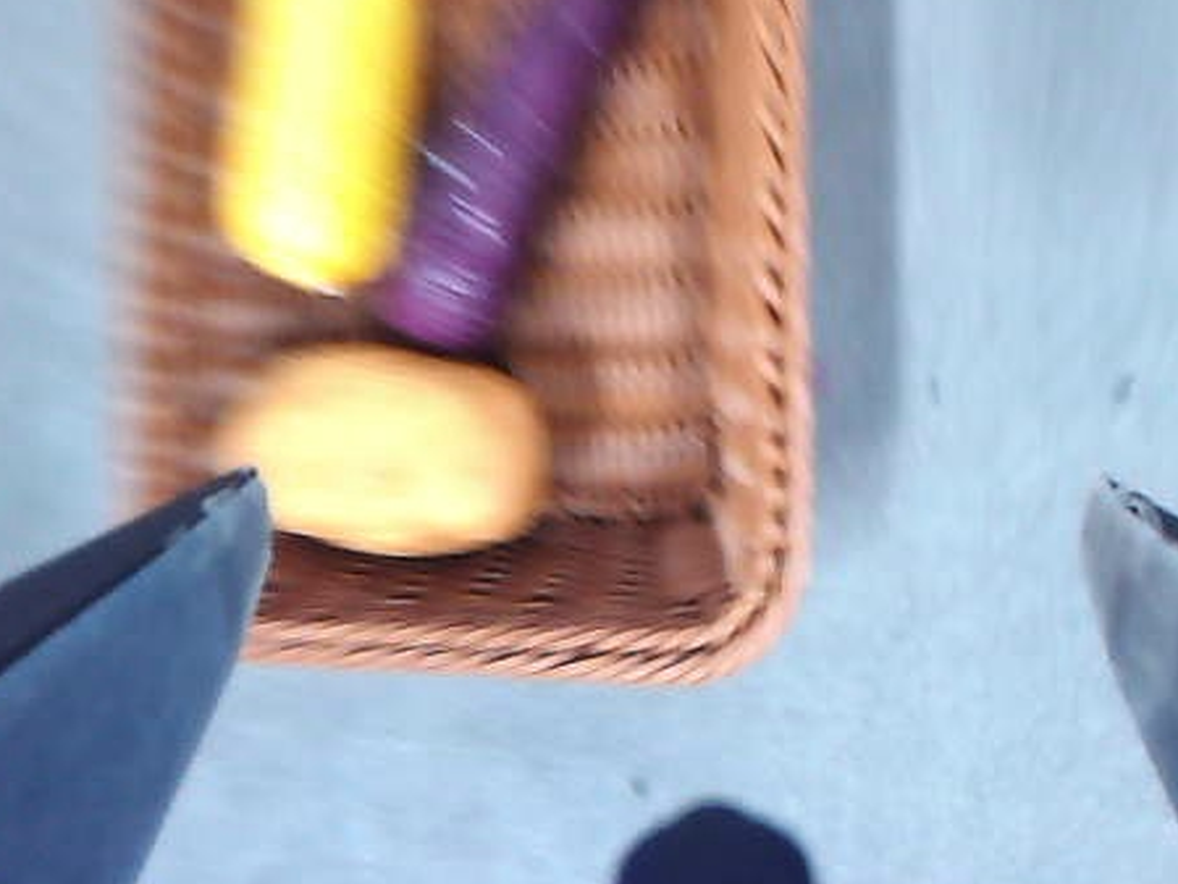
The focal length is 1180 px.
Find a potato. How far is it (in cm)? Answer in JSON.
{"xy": [392, 449], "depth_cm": 30.5}
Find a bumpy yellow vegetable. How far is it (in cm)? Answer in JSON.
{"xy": [326, 74], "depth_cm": 33.4}
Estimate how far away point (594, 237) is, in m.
0.362
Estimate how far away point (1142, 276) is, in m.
0.339
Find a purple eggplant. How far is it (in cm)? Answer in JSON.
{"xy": [497, 158], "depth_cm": 32.2}
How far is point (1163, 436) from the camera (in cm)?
33.5
